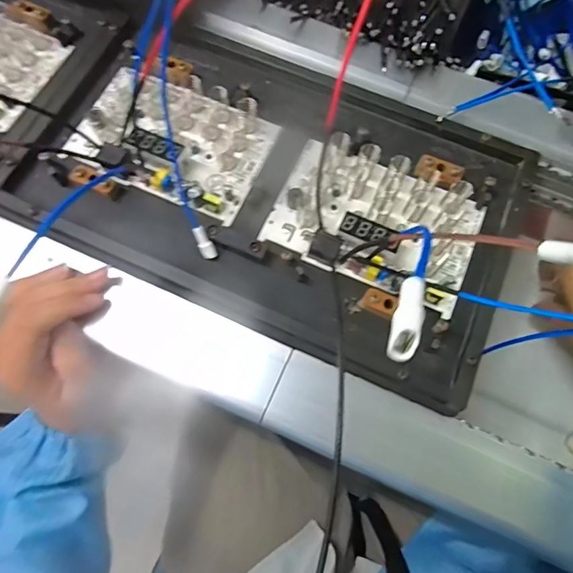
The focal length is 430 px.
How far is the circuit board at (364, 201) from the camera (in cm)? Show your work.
Edges: (288, 178), (471, 257)
True span ≈ 13.4 cm
Span in the image = sqrt((471 - 288)^2 + (257 - 178)^2) = 199 px
Distance from the camera = focal length * true span / span in the image = 430 * 13.4 / 199 = 29.0 cm
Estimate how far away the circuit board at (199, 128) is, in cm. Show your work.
Edges: (100, 95), (257, 175)
True span ≈ 12.6 cm
Span in the image = sqrt((257 - 100)^2 + (175 - 95)^2) = 176 px
Distance from the camera = focal length * true span / span in the image = 430 * 12.6 / 176 = 30.8 cm
